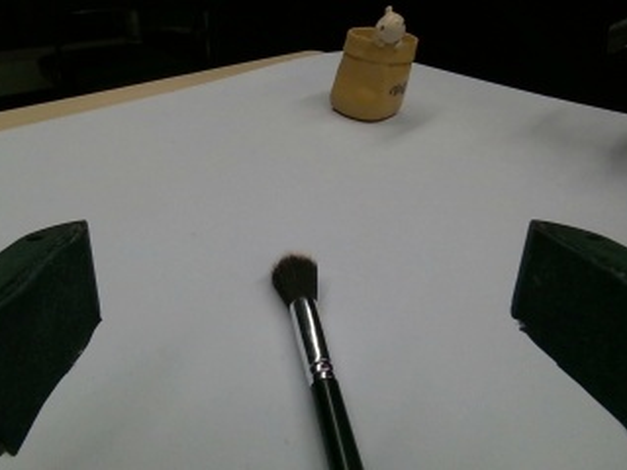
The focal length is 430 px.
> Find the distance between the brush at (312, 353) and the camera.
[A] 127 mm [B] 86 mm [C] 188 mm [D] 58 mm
C
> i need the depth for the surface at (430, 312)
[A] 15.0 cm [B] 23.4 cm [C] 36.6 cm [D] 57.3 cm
B
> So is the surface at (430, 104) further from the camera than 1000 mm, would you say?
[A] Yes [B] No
B
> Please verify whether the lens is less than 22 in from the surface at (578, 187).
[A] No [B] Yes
B
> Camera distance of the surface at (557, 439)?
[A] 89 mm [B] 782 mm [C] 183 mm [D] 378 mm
C
